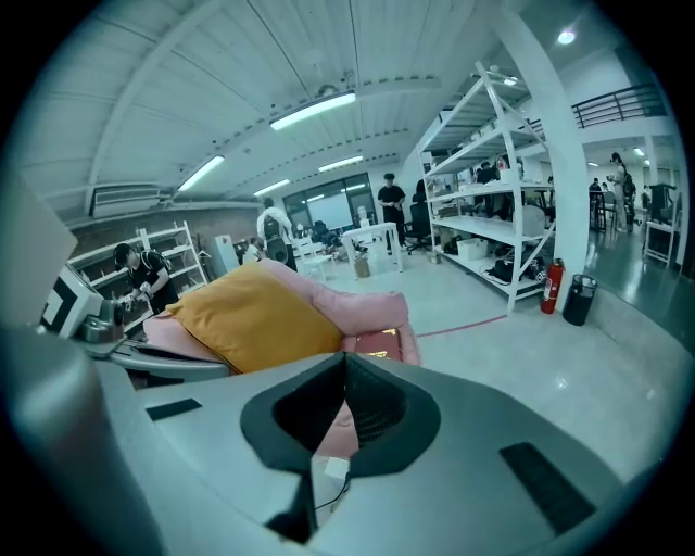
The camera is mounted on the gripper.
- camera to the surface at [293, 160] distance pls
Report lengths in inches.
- 138.4 inches
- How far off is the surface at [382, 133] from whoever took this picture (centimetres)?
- 308.7 centimetres
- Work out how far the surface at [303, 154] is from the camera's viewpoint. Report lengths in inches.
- 133.5 inches
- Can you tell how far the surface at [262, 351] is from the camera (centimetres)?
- 37.1 centimetres
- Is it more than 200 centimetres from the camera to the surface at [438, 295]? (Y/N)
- N
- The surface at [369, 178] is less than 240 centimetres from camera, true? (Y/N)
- N
